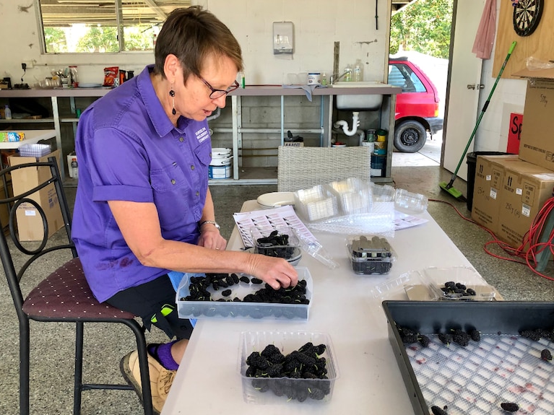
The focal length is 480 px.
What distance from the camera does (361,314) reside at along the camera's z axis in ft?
3.67

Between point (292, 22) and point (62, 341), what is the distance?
171 inches

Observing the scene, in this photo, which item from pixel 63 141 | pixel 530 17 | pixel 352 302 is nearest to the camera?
pixel 352 302

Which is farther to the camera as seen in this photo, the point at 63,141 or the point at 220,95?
the point at 63,141

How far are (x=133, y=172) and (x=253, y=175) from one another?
4.32 m

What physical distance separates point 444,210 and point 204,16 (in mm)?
3570

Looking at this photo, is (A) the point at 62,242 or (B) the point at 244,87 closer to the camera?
(A) the point at 62,242

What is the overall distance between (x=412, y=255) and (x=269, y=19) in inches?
183

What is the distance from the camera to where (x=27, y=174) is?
11.5 ft

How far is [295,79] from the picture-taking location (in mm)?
5596

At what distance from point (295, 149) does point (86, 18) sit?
4554 millimetres

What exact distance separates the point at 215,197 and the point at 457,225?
7.48ft

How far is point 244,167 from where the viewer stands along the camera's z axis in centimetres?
596

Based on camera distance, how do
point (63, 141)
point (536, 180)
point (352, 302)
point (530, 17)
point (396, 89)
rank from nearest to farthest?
point (352, 302) → point (536, 180) → point (530, 17) → point (396, 89) → point (63, 141)

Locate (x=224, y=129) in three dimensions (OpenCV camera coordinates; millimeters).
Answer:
(-635, -939, 5794)

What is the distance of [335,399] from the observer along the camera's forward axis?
84 centimetres

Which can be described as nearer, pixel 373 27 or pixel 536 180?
pixel 536 180

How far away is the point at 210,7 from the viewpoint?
5.45m

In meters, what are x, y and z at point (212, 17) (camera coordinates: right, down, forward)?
(-0.17, -0.49, 1.24)

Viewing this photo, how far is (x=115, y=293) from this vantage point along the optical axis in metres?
1.39

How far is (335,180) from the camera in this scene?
235cm

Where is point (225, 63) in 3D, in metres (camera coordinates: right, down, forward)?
(-0.13, -0.37, 1.24)

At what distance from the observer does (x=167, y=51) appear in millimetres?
1224
